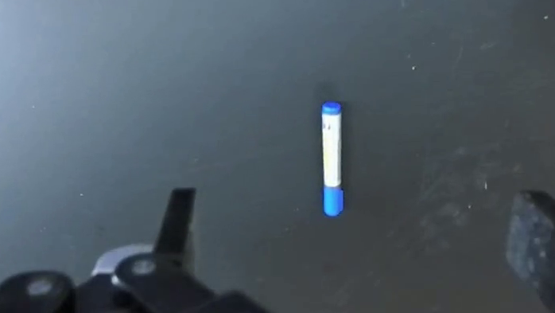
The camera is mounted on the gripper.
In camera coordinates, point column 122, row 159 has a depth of 61.1 centimeters.
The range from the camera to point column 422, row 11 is 53.3 centimeters.
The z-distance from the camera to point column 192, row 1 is 52.9 centimeters.
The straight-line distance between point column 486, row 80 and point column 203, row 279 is 38.3 centimeters.
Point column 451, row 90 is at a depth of 57.1 centimeters.
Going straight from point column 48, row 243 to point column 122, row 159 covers 15.3 centimeters.
